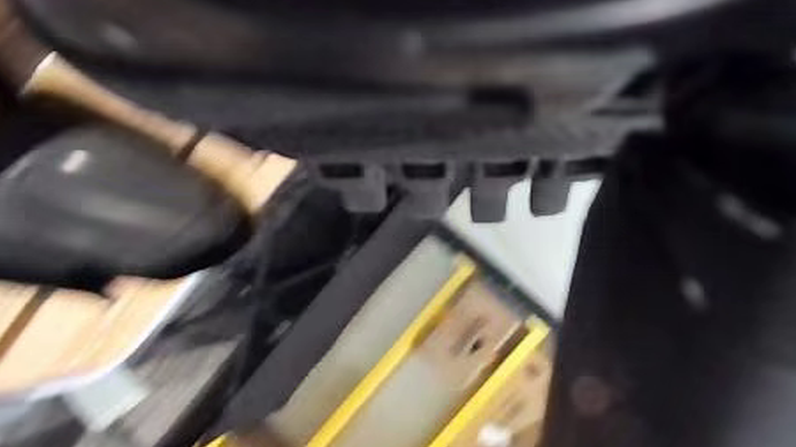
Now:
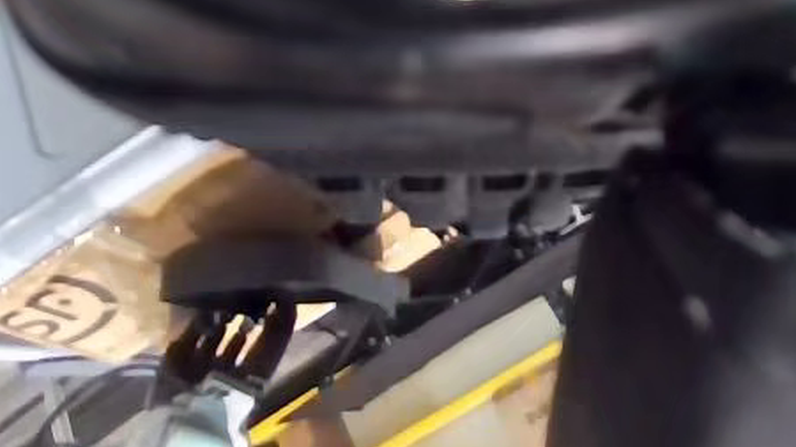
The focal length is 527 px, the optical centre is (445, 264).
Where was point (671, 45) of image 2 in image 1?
moved
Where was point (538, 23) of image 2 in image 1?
moved
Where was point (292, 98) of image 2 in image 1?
on the gripper
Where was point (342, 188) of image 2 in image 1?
on the gripper
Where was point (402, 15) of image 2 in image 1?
moved
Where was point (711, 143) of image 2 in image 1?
on the gripper
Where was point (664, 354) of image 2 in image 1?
on the gripper
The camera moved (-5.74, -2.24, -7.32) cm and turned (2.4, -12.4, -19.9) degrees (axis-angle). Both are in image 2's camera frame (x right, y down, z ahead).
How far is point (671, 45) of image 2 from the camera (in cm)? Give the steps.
Same point in image 1: it moved, so can't triangulate
Depth by eye ≈ 4.7 cm
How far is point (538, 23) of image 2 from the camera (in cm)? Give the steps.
Same point in image 1: it moved, so can't triangulate
Depth by eye ≈ 4.6 cm
